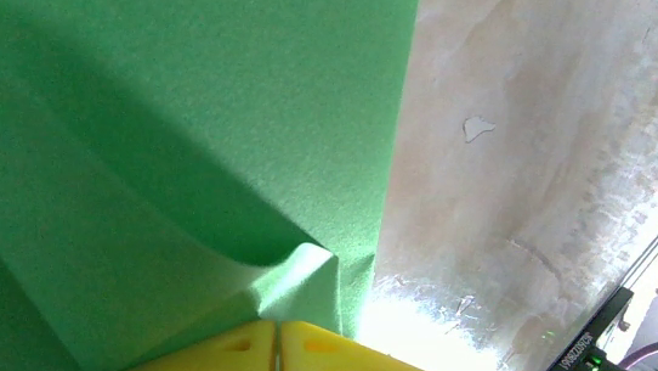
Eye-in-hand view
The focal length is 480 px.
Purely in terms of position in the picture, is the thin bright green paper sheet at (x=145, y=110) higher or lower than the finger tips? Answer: In the picture, the thin bright green paper sheet at (x=145, y=110) appears higher than the finger tips.
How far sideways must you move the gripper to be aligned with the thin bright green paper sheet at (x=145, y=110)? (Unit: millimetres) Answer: Estimate: 16 millimetres left.
